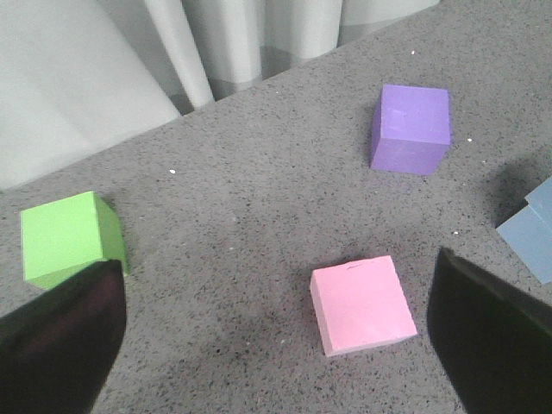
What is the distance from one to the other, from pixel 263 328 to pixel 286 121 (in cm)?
21.1

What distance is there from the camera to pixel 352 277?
31.7 centimetres

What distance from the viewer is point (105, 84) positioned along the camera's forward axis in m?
0.373

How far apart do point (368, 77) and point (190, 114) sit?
0.658 ft

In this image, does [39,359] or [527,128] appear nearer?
[39,359]

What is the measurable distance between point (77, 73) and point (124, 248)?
158mm

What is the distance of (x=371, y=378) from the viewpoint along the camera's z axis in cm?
34.2

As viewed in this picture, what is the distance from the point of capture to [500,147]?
429 mm

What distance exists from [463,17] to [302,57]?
0.198 metres

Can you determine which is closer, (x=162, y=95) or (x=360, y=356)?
(x=360, y=356)

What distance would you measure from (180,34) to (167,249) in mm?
193

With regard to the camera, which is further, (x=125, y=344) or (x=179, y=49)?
(x=179, y=49)

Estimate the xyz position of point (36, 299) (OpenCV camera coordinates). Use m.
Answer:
(-0.042, 0.019, 0.074)

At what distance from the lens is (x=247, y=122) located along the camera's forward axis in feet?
1.478

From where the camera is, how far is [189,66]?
0.406 meters

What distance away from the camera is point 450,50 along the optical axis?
48.4 cm

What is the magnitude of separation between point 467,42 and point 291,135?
23.6 centimetres

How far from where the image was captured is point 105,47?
0.343m

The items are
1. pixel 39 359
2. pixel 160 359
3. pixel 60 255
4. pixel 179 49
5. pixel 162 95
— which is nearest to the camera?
pixel 39 359

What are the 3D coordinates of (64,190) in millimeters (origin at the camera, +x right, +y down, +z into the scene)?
(-209, 2, 420)

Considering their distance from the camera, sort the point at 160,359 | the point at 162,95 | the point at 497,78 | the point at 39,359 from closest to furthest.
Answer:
the point at 39,359, the point at 160,359, the point at 162,95, the point at 497,78

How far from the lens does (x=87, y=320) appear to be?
0.260 ft

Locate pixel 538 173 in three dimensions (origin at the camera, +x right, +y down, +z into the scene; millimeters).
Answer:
(255, -14, 415)
